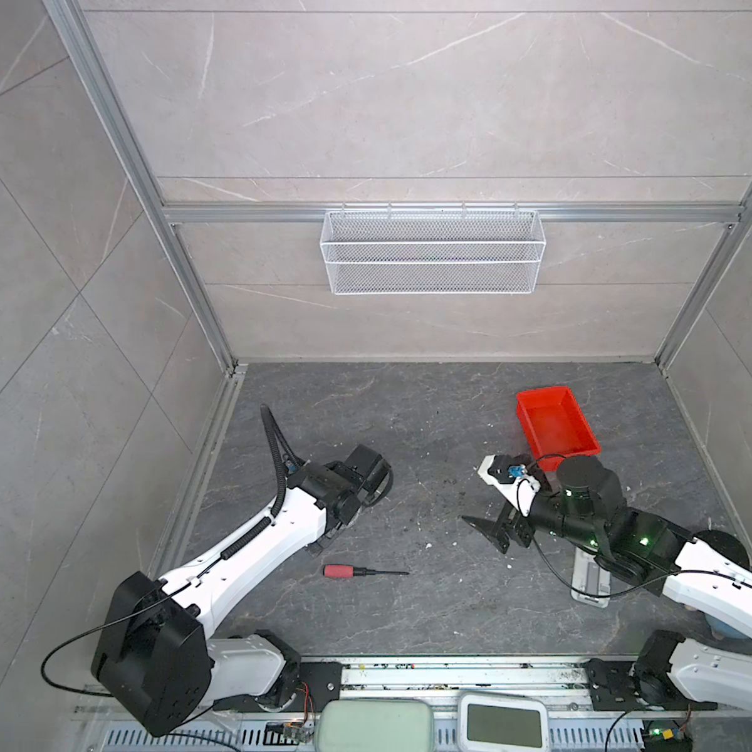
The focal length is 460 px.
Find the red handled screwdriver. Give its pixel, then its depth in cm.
(330, 571), 85.8 cm
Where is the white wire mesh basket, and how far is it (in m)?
(488, 253), 0.912 m
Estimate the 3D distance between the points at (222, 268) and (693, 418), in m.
1.219
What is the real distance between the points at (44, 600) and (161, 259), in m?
0.675
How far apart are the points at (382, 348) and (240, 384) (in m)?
0.384
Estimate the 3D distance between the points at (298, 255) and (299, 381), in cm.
32.8
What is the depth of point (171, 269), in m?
1.009
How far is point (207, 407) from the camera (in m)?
1.199
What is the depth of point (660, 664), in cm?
64.3
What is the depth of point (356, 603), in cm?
83.8
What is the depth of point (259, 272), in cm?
106.7
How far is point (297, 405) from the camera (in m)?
1.140
